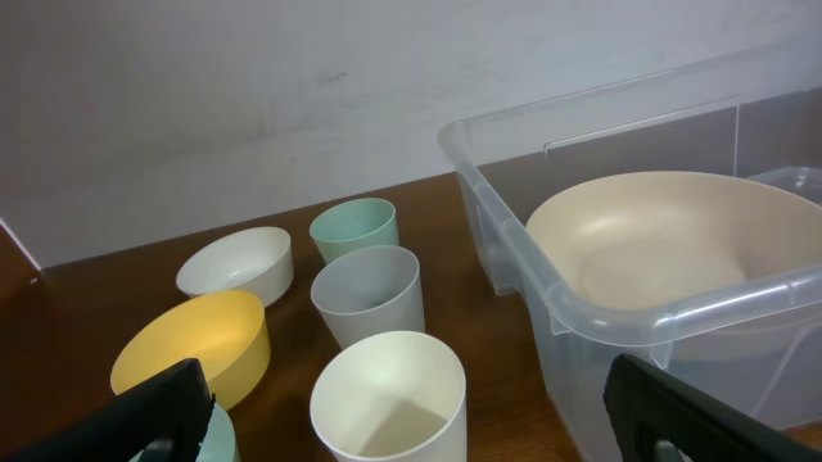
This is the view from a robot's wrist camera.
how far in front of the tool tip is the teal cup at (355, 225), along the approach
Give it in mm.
290 millimeters.
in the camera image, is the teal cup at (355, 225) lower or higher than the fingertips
Higher.
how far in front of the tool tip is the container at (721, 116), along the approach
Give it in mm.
332 millimeters.
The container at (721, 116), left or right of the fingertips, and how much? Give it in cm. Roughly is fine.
29 centimeters right.
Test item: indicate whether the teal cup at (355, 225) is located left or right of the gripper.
Left.
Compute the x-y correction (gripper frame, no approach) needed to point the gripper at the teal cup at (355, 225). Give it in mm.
55 millimeters left and 98 millimeters down.
